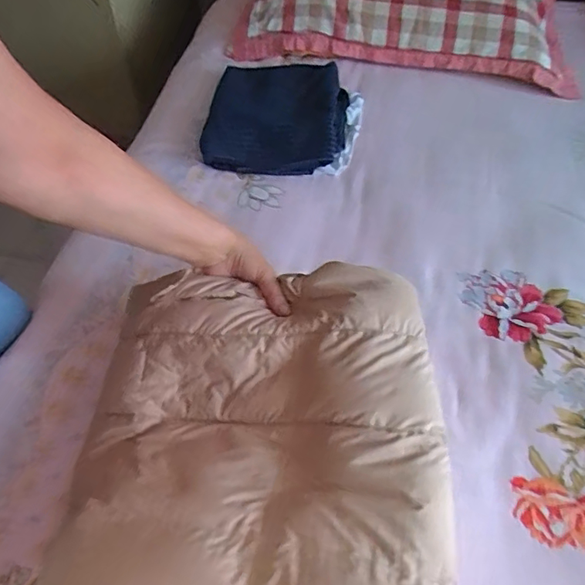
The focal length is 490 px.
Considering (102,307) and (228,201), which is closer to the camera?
(102,307)

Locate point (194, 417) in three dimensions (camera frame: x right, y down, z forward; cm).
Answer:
(-10.6, 13.6, 53.5)

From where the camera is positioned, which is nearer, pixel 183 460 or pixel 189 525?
pixel 189 525

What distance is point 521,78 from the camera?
0.996 metres

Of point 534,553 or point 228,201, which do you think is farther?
point 228,201

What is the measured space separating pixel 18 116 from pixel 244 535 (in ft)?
1.240

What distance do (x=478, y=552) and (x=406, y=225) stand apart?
17.43 inches

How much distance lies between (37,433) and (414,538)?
0.454 meters

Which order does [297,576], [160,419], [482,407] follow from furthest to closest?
[482,407] → [160,419] → [297,576]

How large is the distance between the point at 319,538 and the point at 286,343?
0.627 feet

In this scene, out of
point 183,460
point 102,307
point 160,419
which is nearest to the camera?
point 183,460

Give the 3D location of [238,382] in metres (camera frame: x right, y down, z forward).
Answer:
(-0.058, 0.097, 0.533)

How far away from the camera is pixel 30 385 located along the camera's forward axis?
63.7 cm

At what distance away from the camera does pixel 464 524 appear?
0.548m

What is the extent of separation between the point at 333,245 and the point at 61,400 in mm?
451

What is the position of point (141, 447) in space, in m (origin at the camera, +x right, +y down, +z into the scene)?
(-0.155, 0.159, 0.506)

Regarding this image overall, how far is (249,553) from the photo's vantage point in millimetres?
424

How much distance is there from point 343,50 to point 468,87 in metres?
0.282

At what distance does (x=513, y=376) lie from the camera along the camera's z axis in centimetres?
65.2

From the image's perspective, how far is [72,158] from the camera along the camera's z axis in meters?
0.410

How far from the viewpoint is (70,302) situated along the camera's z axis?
27.25 inches

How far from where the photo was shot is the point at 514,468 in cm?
58.2

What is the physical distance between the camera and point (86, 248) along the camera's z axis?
738 mm
